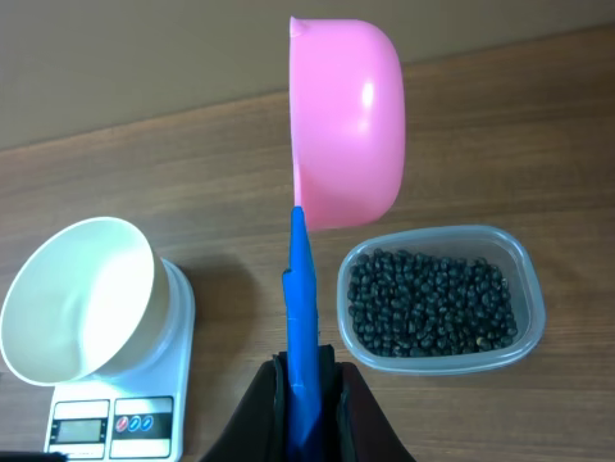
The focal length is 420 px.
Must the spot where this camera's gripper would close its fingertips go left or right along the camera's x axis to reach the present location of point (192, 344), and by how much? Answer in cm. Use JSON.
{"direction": "left", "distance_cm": 12.6}

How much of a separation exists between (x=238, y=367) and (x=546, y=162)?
15.58 inches

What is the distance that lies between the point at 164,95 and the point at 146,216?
0.620ft

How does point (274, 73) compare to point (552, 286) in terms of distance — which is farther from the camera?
point (274, 73)

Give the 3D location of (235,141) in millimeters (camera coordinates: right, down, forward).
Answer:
(-100, -124, 578)

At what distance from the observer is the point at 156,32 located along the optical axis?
524mm

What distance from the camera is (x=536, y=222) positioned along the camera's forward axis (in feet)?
1.377

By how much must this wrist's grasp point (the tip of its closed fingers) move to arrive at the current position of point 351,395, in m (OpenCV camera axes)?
(0.007, -0.005, -0.021)

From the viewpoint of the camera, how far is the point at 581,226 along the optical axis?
40.6 cm

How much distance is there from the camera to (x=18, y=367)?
37.7cm

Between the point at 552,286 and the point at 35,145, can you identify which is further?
the point at 35,145

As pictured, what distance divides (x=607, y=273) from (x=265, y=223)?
0.355 metres

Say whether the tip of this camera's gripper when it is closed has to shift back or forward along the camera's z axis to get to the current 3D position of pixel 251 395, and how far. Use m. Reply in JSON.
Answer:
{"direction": "back", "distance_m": 0.020}

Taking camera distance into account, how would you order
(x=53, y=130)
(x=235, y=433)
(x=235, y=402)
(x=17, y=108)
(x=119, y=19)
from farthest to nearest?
(x=53, y=130) → (x=17, y=108) → (x=119, y=19) → (x=235, y=402) → (x=235, y=433)

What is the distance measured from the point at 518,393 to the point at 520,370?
0.065 ft

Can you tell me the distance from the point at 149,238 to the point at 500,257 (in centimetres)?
41.3

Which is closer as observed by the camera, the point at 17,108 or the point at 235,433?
the point at 235,433

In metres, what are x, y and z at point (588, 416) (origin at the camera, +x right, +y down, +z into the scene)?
(0.231, 0.152, 0.335)

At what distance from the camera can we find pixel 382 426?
0.065 meters

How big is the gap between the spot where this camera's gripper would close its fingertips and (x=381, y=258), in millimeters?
285

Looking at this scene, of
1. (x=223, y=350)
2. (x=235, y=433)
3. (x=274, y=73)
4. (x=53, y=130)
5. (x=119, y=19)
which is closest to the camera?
(x=235, y=433)

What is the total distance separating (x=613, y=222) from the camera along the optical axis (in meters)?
0.400

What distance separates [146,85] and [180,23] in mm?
121

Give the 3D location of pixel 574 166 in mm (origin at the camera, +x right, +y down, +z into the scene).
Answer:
(285, -69, 436)

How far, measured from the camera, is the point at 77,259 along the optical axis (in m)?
0.455

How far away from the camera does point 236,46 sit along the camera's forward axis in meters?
0.543

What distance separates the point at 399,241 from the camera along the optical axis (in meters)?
0.371
